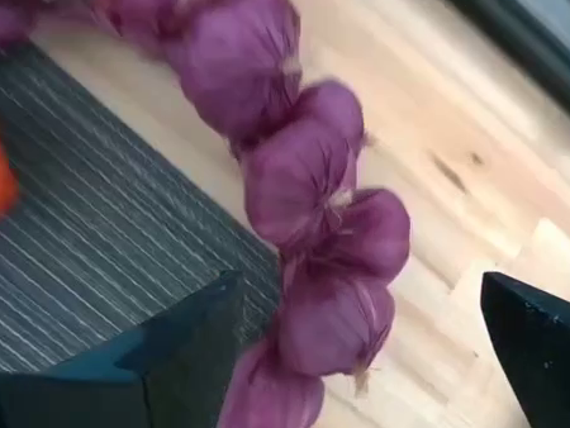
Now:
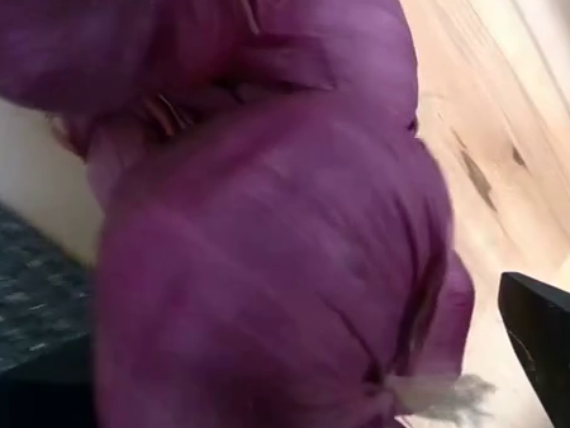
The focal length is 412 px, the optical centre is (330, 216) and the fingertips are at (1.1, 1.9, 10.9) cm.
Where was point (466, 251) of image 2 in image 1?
[451, 220]
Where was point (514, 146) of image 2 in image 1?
[474, 153]
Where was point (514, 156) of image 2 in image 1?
[475, 159]
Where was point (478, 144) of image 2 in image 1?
[445, 154]
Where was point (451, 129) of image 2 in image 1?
[423, 147]
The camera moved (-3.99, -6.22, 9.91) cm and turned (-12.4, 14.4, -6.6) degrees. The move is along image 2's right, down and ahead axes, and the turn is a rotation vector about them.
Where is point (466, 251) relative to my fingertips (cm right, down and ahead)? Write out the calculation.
In image 1: (451, 220)
Lens distortion: small
Corrected for the turn = (451, 220) rotated by (12.4, -14.4, 6.6) degrees = (349, 139)
Shift in x = 349 - 466 = -117 px
Pixels from centre = 349 - 330 = 19 px
Depth = (focal length * move right - pixels from centre * move ahead) / shift = (412 * (-3.99) - 19 * 9.91) / (-117) = (-1643.88 - 188.29) / (-117) = -1832.17 / (-117) = 15.7 cm
Right of the camera = (x - centre x) * depth / focal length = (466 - 330) * 15.7 / 412 = 5.2 cm
Down from the camera = (y - centre y) * depth / focal length = (251 - 216) * 15.7 / 412 = 1.3 cm
From the fingertips = (right, down, depth) - fingertips = (5.2, 1.3, 15.7) - (1.1, 1.9, 10.9) = (4.1, -0.6, 4.8) cm
Between the fingers? no
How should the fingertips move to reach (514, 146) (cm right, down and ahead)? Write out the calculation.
In image 1: (474, 153)
Lens distortion: small
Corrected for the turn = (474, 153) rotated by (12.4, -14.4, 6.6) degrees = (381, 75)
Shift in x = 381 - 514 = -133 px
Pixels from centre = 381 - 330 = 51 px
Depth = (focal length * move right - pixels from centre * move ahead) / shift = (412 * (-3.99) - 51 * 9.91) / (-133) = (-1643.88 - 505.41) / (-133) = -2149.29 / (-133) = 16.2 cm
Right of the camera = (x - centre x) * depth / focal length = (514 - 330) * 16.2 / 412 = 7.2 cm
Down from the camera = (y - centre y) * depth / focal length = (146 - 216) * 16.2 / 412 = -2.8 cm
From the fingertips = (right, down, depth) - fingertips = (7.2, -2.8, 16.2) - (1.1, 1.9, 10.9) = (6.1, -4.7, 5.3) cm
Between the fingers? no
